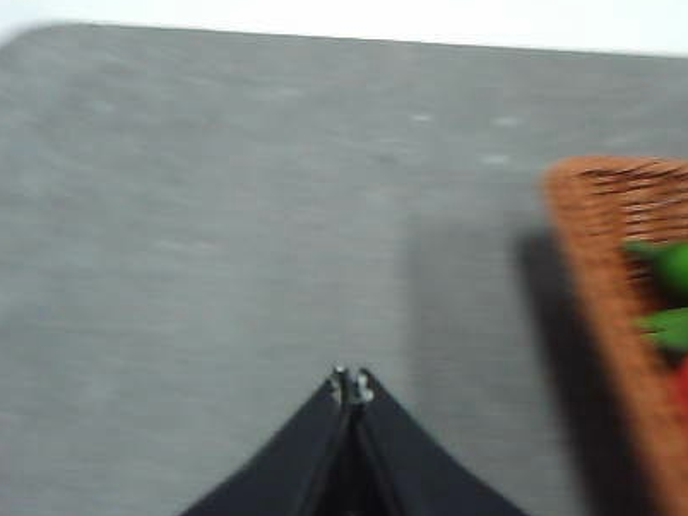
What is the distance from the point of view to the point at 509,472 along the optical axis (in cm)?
28.7

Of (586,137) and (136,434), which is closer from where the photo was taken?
(136,434)

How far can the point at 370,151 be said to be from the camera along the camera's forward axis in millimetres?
522

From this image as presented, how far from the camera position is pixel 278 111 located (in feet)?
1.878

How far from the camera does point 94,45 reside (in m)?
0.692

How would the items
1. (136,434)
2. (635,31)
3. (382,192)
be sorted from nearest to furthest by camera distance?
(136,434), (382,192), (635,31)

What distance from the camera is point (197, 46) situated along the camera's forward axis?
27.67 inches

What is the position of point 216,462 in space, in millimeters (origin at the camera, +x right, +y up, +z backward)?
(-46, -74, -283)

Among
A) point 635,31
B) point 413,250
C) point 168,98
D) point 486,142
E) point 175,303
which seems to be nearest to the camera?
point 175,303

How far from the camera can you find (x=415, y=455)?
9.8 centimetres

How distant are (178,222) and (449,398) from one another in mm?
187

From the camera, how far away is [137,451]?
0.285m

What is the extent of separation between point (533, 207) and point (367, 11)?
0.341 m

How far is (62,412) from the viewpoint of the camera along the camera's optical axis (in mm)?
300

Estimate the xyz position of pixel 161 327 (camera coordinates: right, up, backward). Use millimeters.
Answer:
(-81, -31, -347)

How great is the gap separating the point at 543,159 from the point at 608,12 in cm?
27.8

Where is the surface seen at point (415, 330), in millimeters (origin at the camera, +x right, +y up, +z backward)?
(32, -33, -355)

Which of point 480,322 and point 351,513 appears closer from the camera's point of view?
point 351,513

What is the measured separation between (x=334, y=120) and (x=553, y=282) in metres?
0.234

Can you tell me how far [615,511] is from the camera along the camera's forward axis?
277 mm

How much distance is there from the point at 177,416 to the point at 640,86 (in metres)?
0.528

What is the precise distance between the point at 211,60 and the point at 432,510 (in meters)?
0.632

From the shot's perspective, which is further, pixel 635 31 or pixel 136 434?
pixel 635 31
